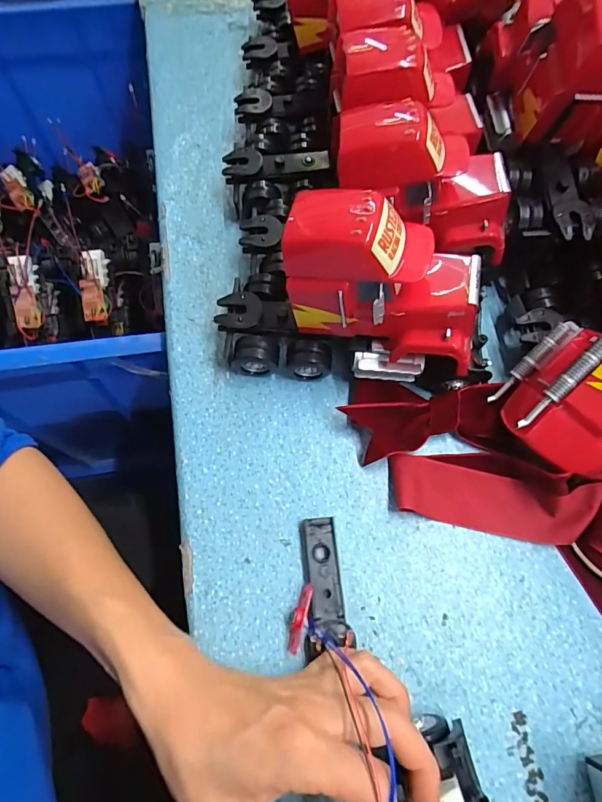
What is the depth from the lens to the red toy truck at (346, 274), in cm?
29.4
